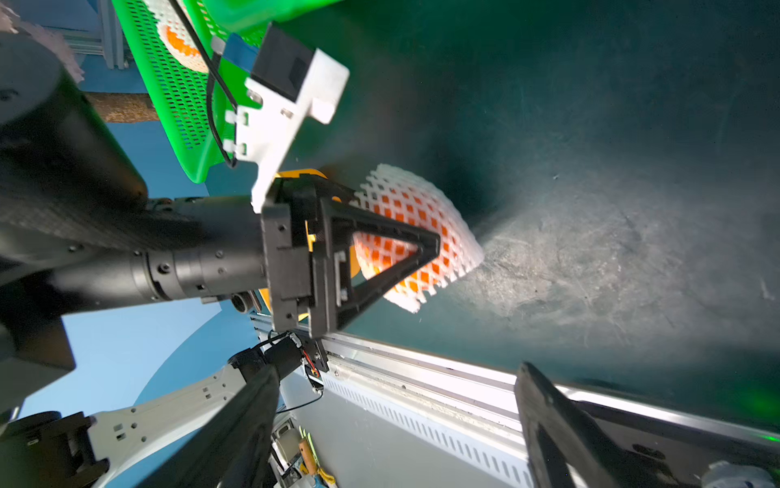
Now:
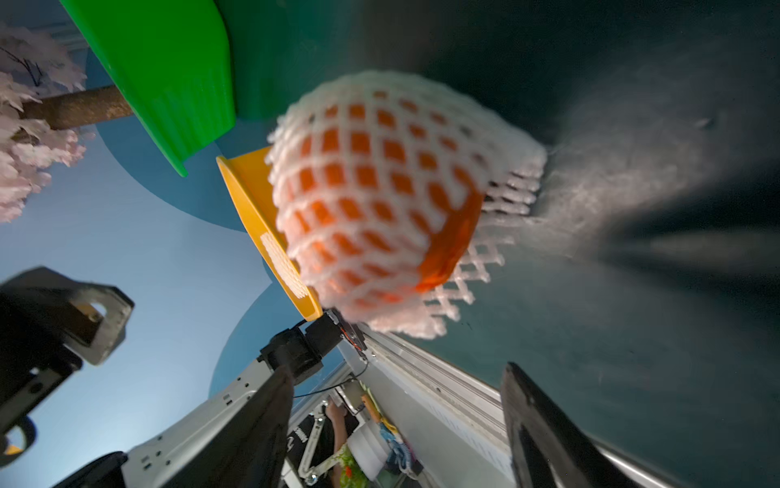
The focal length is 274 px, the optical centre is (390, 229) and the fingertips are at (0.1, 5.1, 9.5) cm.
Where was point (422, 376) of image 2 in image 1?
[388, 378]
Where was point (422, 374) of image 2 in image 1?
[387, 376]
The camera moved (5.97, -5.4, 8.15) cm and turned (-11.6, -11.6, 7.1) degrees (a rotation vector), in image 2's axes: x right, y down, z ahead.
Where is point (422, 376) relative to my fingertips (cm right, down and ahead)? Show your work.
In image 1: (388, 378)
Lens distortion: small
Corrected for the turn = (388, 378) rotated by (11.6, 11.6, -7.1) degrees = (456, 311)
Shift in y = 311 - 376 = -65 px
Pixels from centre = 311 - 229 = 82 px
Depth = (focal length * move down - pixels from centre * move ahead) / shift = (274 * (-5.4) - 82 * 8.15) / (-65) = (-1479.6 - 668.3) / (-65) = -2147.9 / (-65) = 33.0 cm
Right of the camera ≈ 3.9 cm
Down from the camera ≈ 16.5 cm
Offset = (right, down, depth) - fingertips = (3.9, 16.5, 33.0) - (0.1, 5.1, 9.5) = (3.8, 11.4, 23.5) cm
Would closing now pinch that exact spot? no
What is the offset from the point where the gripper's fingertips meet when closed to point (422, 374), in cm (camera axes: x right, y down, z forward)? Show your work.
In image 1: (387, 376)
Lens distortion: small
Corrected for the turn = (387, 376) rotated by (11.6, 11.6, -7.1) degrees = (455, 309)
Shift in y = 309 - 374 = -65 px
Pixels from centre = 309 - 229 = 80 px
Depth = (focal length * move down - pixels from centre * move ahead) / shift = (274 * (-5.4) - 80 * 8.15) / (-65) = (-1479.6 - 652) / (-65) = -2131.6 / (-65) = 32.8 cm
Right of the camera ≈ 3.9 cm
Down from the camera ≈ 16.2 cm
Offset = (right, down, depth) - fingertips = (3.9, 16.2, 32.8) - (0.1, 5.1, 9.5) = (3.8, 11.1, 23.3) cm
Would closing now pinch that exact spot? no
